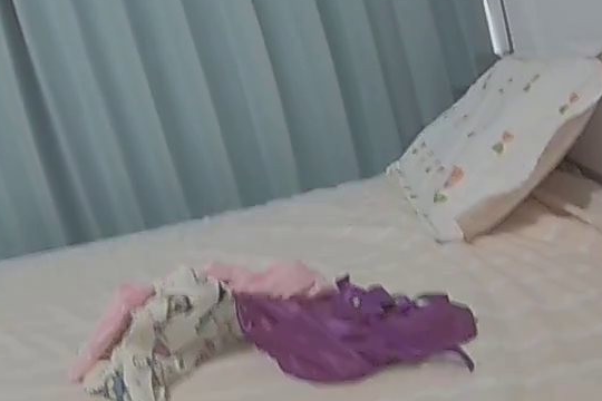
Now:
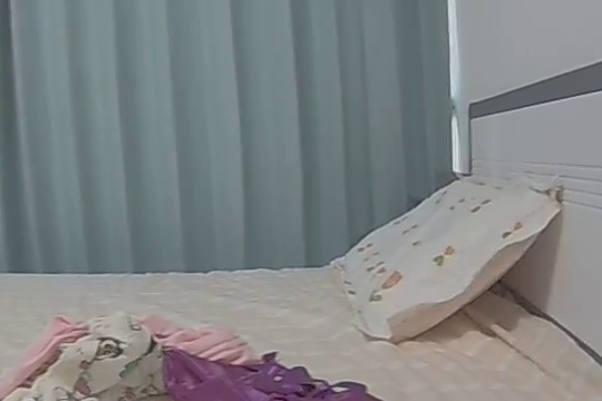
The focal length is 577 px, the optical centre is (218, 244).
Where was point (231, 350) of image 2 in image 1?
[302, 282]
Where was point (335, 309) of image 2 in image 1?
[400, 217]
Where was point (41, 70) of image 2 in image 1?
[56, 43]
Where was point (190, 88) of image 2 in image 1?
[207, 26]
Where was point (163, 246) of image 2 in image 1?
[216, 188]
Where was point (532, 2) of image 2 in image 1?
out of view
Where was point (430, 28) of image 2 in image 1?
out of view
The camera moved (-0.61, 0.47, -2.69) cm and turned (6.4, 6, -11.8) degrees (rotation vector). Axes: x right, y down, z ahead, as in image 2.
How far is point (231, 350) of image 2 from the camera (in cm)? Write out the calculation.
In image 1: (302, 282)
Lens distortion: small
With the camera's turn undone = (302, 282) rotated by (-6.4, -6, 11.8) degrees = (226, 357)
Disparity in y = 357 − 350 = 7 px, too small to triangulate
Depth ≈ 83.9 cm
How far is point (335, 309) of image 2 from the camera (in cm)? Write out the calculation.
In image 1: (400, 217)
Lens distortion: small
With the camera's turn undone = (400, 217) rotated by (-6.4, -6, 11.8) degrees = (332, 312)
Disparity in x = 332 − 335 = -3 px, too small to triangulate
Depth ≈ 120.8 cm
